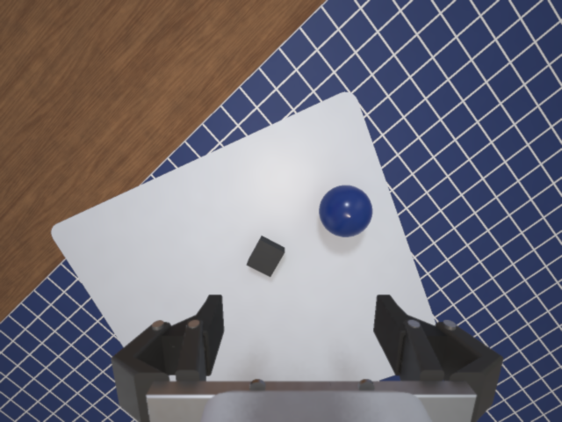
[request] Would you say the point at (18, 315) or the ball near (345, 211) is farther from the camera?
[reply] the point at (18, 315)
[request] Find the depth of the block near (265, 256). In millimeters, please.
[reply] 309 millimeters
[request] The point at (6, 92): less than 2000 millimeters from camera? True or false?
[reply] true
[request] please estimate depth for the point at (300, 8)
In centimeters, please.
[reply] 81 centimeters
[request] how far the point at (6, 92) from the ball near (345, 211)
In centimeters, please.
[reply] 125 centimeters
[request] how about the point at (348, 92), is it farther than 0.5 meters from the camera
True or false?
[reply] false
